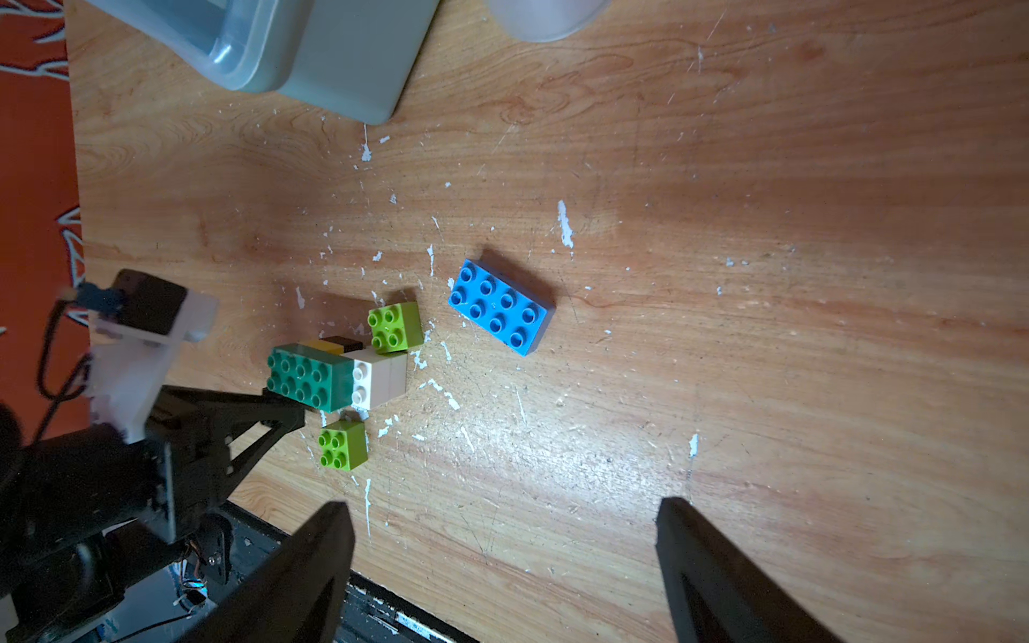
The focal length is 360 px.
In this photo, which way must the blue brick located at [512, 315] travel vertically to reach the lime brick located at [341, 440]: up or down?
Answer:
Down.
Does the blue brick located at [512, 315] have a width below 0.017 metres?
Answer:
Nope.
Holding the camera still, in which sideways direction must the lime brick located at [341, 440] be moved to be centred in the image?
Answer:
Right.
